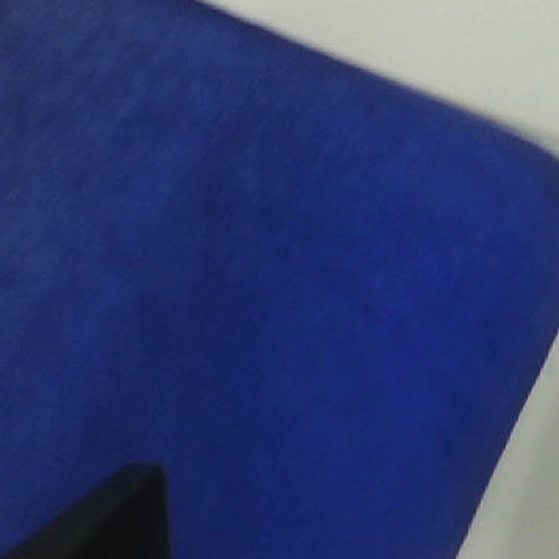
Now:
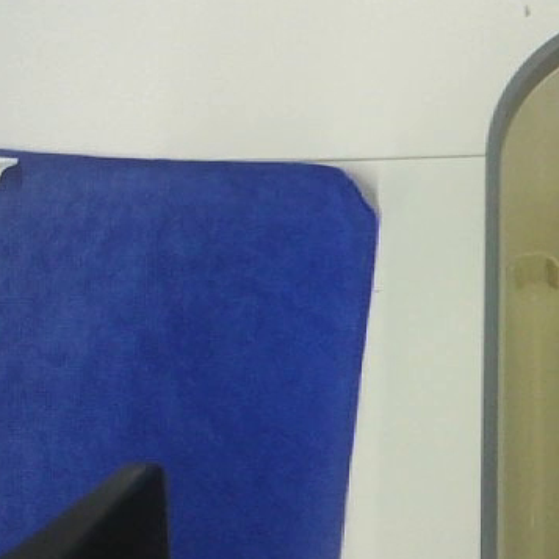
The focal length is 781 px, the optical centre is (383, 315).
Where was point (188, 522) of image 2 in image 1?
out of view
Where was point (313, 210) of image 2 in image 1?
[487, 201]
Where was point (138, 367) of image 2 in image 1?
[125, 344]
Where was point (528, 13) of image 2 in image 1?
out of view
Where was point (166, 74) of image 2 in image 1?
out of view
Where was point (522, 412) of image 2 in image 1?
out of view
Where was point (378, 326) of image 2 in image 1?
[527, 426]
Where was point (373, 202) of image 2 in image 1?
out of view
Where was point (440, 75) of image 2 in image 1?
out of view
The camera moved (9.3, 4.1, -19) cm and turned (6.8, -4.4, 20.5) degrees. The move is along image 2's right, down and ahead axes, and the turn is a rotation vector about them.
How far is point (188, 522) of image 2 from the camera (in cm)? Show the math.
Same point in image 1: out of view, so can't triangulate
Estimated depth: about 45.2 cm
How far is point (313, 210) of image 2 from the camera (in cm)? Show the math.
Same point in image 1: (487, 201)
Lens distortion: small
Without the rotation = (487, 201) rotated by (-6.8, 4.4, -20.5) degrees = (515, 252)
Disparity in x = 515 - 313 = 202 px
Pixels from centre = 515 - 383 = 132 px
Depth = (focal length * move right - pixels from centre * move ahead) / disparity = (781 * 9.3 - 132 * (-19)) / 202 = (7263.3 - (-2508)) / 202 = 9771.3 / 202 = 48.4 cm
